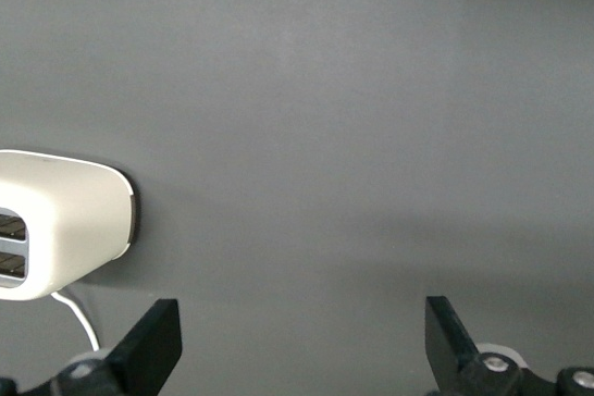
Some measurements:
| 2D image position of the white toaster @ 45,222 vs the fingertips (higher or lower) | higher |
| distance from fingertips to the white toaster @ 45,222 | 387 mm |
